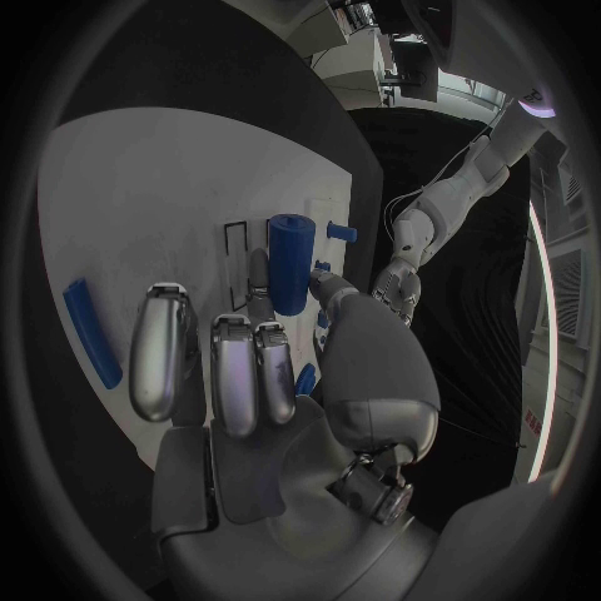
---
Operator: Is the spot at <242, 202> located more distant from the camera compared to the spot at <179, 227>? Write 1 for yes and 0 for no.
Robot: 1
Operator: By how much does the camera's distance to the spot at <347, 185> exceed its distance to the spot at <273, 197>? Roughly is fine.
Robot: 13 cm
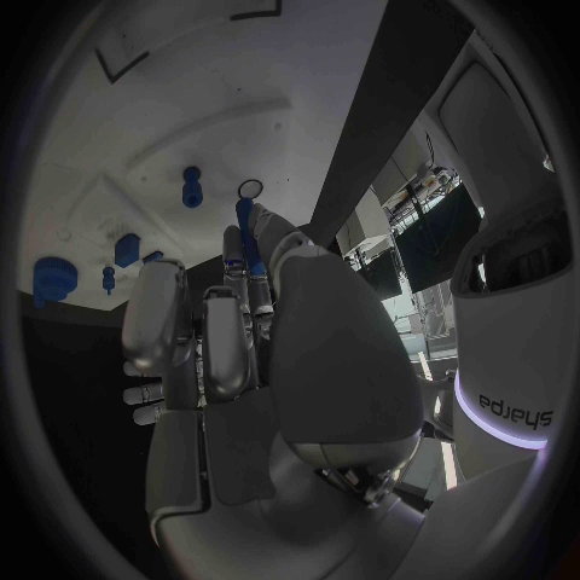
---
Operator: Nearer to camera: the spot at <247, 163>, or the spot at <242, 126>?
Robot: The spot at <242, 126>
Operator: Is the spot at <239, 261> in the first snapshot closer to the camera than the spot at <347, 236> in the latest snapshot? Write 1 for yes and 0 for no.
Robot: 1
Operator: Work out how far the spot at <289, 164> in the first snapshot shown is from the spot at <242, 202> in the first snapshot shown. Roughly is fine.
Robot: 7 cm
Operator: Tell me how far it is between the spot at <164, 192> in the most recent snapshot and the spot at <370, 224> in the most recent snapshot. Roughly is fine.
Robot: 158 cm
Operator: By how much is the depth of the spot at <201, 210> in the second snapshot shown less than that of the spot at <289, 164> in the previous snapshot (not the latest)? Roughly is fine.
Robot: 3 cm
